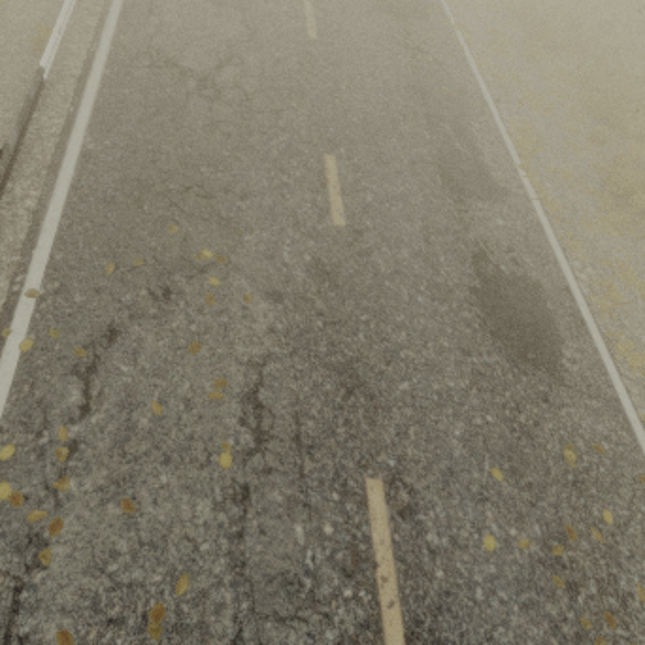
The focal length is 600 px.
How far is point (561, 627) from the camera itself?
6032 mm

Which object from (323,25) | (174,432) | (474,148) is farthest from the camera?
(323,25)

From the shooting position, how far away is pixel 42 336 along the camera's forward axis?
5.80 meters

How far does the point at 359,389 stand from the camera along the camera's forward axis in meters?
6.71

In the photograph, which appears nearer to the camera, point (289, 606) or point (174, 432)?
point (289, 606)

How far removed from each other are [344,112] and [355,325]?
4401mm

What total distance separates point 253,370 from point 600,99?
10632mm

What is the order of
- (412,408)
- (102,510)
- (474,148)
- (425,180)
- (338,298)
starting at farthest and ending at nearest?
(474,148) > (425,180) > (338,298) > (412,408) > (102,510)

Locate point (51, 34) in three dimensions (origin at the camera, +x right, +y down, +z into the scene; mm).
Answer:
(-3869, -4115, 7855)

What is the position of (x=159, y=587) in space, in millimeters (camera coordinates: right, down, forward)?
(-1341, 2115, 4901)

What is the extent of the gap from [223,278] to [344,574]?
3.33 metres

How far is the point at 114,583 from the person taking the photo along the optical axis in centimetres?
480

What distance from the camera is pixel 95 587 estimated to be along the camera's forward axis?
15.5ft

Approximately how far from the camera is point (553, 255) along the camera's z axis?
961cm

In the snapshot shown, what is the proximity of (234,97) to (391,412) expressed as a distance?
18.2ft

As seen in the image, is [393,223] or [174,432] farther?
[393,223]

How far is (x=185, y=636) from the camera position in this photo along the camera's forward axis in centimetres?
478

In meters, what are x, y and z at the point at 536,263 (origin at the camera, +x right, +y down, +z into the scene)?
(3.03, -0.91, 9.31)

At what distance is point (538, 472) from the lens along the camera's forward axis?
6.98 metres

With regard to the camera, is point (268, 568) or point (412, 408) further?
point (412, 408)

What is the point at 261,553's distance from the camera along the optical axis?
5341 mm

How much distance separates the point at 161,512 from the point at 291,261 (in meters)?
3.44

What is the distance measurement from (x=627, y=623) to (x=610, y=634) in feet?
0.86
